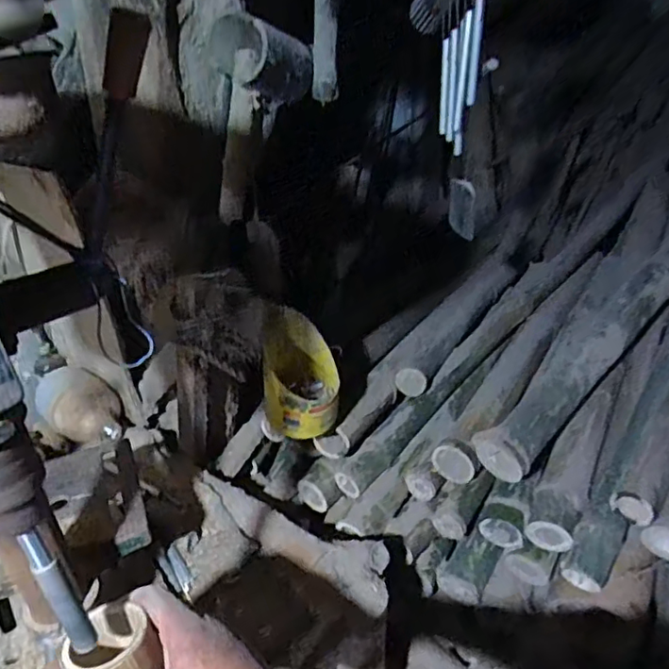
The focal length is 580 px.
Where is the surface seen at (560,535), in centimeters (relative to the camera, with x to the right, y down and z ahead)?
(28.2, 25.2, 70.7)

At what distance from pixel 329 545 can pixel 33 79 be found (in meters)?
0.58

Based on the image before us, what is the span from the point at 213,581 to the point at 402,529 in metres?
0.28

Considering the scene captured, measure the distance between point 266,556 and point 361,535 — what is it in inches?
6.13

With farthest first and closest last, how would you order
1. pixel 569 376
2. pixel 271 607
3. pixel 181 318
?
pixel 569 376, pixel 181 318, pixel 271 607

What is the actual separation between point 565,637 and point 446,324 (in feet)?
1.73

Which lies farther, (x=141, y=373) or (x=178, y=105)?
(x=141, y=373)

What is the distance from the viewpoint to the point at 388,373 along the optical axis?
0.91 m

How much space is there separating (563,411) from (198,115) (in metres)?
0.61

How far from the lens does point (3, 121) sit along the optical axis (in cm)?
19.6

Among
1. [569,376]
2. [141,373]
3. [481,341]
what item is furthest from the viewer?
[481,341]

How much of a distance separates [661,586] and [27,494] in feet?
2.46

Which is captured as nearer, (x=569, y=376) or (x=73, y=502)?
(x=73, y=502)

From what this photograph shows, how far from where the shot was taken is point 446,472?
2.685 ft

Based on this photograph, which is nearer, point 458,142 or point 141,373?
point 458,142

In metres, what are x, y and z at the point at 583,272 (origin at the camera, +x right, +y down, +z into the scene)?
(0.510, -0.126, 1.177)

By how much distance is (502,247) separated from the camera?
63.46 inches

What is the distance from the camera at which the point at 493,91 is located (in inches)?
86.40

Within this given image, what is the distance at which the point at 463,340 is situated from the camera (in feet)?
3.27

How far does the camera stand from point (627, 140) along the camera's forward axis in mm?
1893

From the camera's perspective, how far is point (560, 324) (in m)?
1.09

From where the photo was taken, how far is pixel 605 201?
4.981 ft

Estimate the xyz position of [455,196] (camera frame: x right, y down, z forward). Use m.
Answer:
(0.147, -0.167, 0.705)
